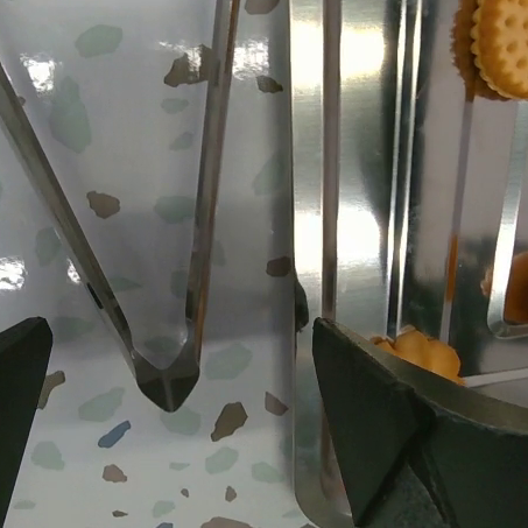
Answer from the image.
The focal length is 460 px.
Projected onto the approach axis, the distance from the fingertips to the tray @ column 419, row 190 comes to 4.2 cm.
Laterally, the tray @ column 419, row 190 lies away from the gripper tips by 8.5 cm to the right.
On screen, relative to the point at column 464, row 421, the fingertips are higher.
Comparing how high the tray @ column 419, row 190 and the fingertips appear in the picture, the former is higher.
